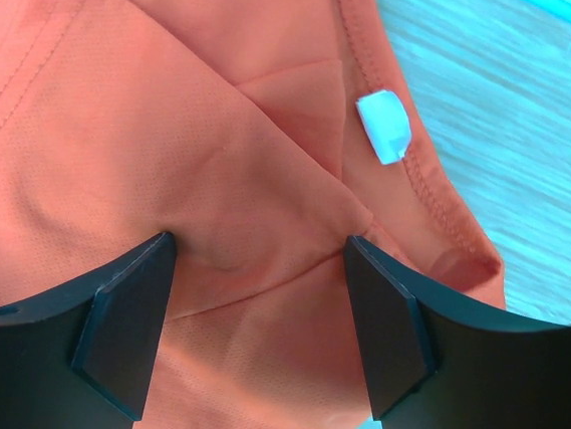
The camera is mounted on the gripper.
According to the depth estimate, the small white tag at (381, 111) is 14.1 centimeters from the camera.
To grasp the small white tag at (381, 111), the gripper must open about 1.6 centimeters.
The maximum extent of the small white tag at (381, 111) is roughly 2.6 centimeters.
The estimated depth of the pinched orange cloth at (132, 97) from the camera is 13.9 centimeters.
